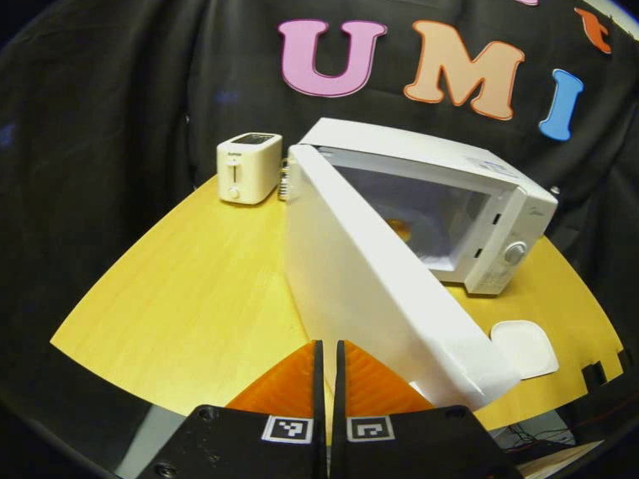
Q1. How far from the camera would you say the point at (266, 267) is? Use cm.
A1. Close to 47.2 centimeters.

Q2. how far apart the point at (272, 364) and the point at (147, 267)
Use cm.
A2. Around 30.5 centimeters.

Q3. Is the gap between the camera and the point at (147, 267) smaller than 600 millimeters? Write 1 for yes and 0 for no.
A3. 1

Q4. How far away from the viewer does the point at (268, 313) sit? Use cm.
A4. It's about 38.4 centimeters away.

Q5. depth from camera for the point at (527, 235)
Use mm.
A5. Maybe 334 millimeters.

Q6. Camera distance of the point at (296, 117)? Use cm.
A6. I'd estimate 77.2 centimeters.

